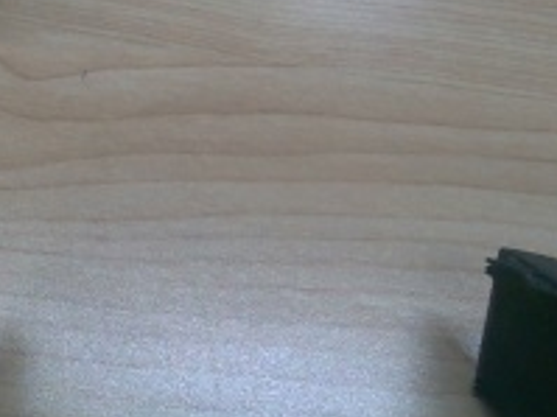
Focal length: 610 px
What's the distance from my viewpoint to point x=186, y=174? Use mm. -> about 123 millimetres
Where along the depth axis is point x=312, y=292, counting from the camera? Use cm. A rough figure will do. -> about 11 centimetres
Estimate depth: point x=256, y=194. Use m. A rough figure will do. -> about 0.12 metres
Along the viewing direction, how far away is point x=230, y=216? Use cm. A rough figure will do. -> about 12 centimetres
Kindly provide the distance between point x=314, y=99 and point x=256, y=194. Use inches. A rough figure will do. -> about 1 inch
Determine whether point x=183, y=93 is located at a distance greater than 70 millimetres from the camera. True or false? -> true
